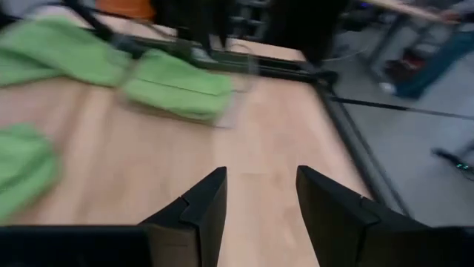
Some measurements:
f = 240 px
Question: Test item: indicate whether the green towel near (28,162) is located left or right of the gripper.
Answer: Left, no doubt.

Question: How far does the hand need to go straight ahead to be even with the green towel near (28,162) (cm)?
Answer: Close to 19.6 centimeters.

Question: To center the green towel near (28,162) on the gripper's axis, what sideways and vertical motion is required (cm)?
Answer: Go 29.9 centimeters left and 9.3 centimeters down.

